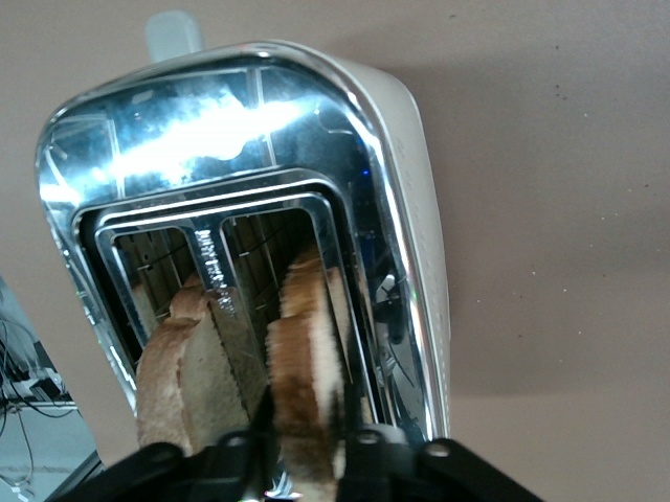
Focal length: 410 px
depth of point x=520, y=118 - 11 in
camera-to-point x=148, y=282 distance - 7 in
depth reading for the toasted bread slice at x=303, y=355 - 5 in
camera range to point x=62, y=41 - 13 in
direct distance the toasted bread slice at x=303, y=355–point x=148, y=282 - 3 in
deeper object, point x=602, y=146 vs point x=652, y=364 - point x=652, y=364
